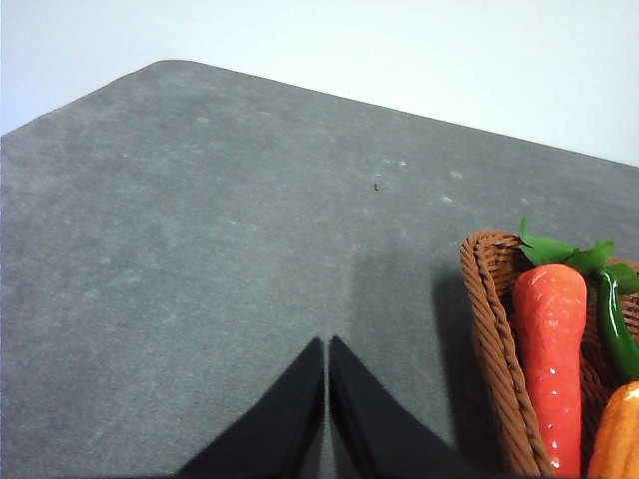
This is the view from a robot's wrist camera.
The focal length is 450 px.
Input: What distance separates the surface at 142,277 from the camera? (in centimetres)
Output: 30.8 cm
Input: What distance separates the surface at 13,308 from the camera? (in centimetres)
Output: 26.5 cm
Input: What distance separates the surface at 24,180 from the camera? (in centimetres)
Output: 37.3 cm
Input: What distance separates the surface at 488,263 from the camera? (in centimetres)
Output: 30.6 cm
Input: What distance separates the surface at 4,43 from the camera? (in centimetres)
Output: 74.6 cm
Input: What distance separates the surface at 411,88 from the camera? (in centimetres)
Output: 72.1 cm
